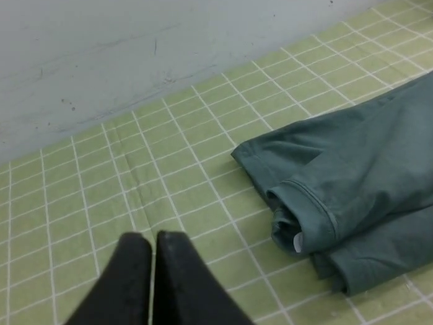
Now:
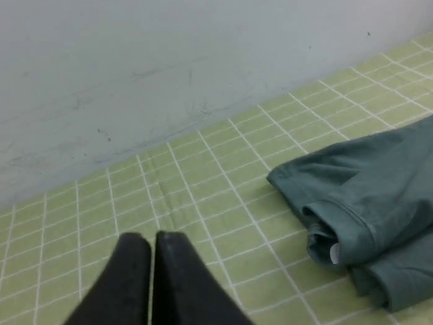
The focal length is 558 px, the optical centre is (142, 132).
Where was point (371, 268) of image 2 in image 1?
[332, 256]
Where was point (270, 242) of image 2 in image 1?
[235, 220]
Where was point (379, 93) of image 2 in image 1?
[339, 64]
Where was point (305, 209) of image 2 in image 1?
[269, 193]
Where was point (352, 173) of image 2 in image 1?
[314, 153]
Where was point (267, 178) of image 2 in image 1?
[232, 155]
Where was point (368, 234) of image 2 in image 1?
[329, 224]
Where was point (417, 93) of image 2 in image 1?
[376, 66]
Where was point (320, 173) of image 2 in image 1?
[283, 152]
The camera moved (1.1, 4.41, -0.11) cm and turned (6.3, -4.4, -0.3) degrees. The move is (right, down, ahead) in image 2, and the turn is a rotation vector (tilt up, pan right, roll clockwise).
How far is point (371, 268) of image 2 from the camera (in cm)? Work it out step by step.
In image 1: (332, 256)
Lens distortion: small
Corrected for the turn = (332, 256) rotated by (-6.3, 4.4, 0.3) degrees = (387, 328)
Parallax in y = 328 − 268 = 60 px
Pixels from centre = 328 − 132 = 196 px
Depth = (focal length × move down − pixels from centre × move ahead) ÷ parallax = (558 × 4.41 − 196 × (-0.11)) ÷ 60 = (2460.78 − (-21.56)) ÷ 60 = 2482.34 ÷ 60 = 41.4 cm
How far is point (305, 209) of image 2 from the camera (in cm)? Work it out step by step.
In image 1: (269, 193)
Lens distortion: small
Corrected for the turn = (269, 193) rotated by (-6.3, 4.4, 0.3) degrees = (317, 259)
Parallax in y = 259 − 209 = 50 px
Pixels from centre = 259 − 132 = 127 px
Depth = (focal length × move down − pixels from centre × move ahead) ÷ parallax = (558 × 4.41 − 127 × (-0.11)) ÷ 50 = (2460.78 − (-13.97)) ÷ 50 = 2474.75 ÷ 50 = 49.5 cm
